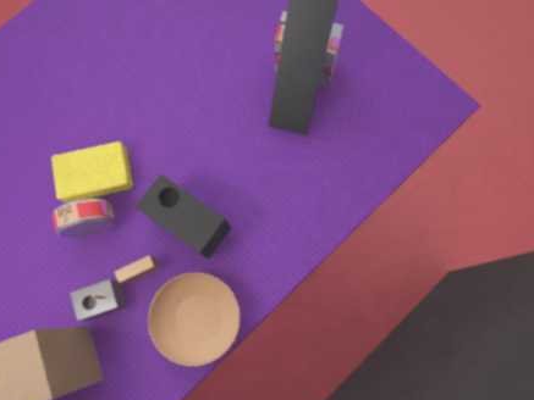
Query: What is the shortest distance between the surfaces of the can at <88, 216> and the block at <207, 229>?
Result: 4.5 centimetres
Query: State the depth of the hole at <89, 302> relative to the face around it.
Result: 2.1 centimetres
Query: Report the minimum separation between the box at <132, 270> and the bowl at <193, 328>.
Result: 3.3 centimetres
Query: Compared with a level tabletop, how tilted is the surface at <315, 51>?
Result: 47°
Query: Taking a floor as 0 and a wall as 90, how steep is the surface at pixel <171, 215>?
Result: 0°
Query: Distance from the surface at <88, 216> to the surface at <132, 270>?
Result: 10.2 centimetres
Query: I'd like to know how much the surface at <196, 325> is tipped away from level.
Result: 0°
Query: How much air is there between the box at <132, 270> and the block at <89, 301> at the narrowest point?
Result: 1.0 centimetres
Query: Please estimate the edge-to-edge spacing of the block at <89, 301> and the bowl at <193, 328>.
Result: 4.8 centimetres
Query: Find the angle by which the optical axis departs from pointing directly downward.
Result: 15°
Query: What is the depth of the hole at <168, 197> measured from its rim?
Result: 2.0 centimetres
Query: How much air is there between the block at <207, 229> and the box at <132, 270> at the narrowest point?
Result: 4.7 centimetres
